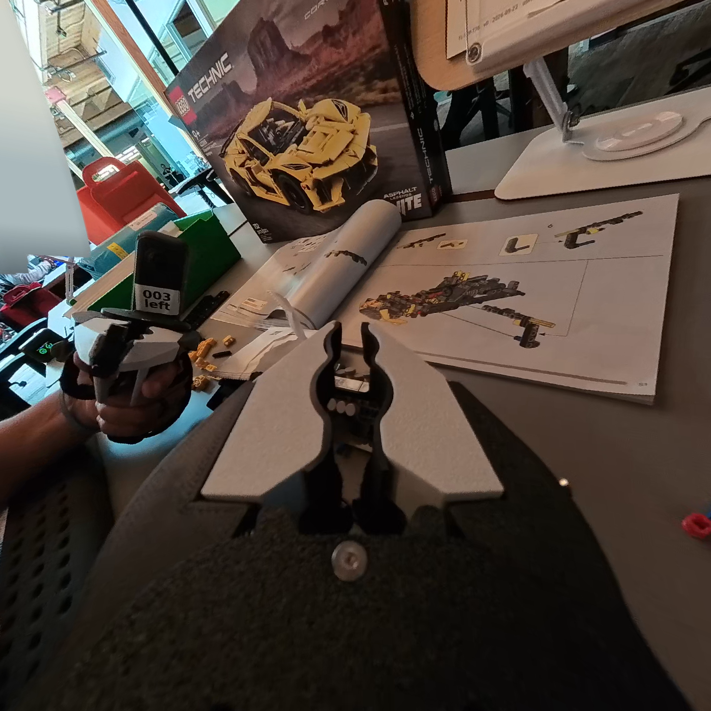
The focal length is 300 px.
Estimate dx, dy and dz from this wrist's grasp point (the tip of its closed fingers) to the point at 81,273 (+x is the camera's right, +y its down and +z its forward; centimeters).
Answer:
(-164.9, -47.6, 164.2)

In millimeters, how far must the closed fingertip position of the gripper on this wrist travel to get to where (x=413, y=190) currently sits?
294

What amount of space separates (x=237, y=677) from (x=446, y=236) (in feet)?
1.193

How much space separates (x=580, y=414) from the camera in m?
0.164

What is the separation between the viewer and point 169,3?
417.6 centimetres

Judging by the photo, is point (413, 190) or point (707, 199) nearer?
point (707, 199)

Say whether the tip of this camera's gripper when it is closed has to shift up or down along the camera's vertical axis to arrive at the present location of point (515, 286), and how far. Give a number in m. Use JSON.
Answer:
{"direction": "up", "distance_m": 0.041}

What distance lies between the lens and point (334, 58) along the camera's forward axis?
11.99 inches

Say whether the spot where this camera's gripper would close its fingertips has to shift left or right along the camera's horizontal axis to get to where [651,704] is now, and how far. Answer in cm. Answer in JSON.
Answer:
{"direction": "right", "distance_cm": 4.0}

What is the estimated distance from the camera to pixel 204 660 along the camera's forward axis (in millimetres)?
40

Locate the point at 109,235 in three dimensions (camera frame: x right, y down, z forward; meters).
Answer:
(-1.022, -0.497, 1.237)

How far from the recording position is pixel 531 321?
214 millimetres

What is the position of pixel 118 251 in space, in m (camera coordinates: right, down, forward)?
(-0.845, -0.370, 1.062)

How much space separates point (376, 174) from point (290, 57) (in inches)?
5.78

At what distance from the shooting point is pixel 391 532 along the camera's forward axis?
0.167 m

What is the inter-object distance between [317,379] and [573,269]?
23.4cm

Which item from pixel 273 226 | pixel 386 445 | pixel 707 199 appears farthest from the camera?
pixel 273 226

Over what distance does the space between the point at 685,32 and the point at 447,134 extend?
1.542m

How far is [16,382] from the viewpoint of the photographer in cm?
160.1

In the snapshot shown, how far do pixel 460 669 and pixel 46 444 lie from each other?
445 millimetres

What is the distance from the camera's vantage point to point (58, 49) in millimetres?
4322

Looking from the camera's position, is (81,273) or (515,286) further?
(81,273)

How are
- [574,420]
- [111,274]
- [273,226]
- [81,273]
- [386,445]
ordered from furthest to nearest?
1. [81,273]
2. [111,274]
3. [273,226]
4. [574,420]
5. [386,445]

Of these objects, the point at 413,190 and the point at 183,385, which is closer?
the point at 183,385

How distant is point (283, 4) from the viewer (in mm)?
292

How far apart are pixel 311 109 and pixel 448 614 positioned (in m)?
0.460

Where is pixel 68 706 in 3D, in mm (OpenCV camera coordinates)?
(-35, 43, 37)
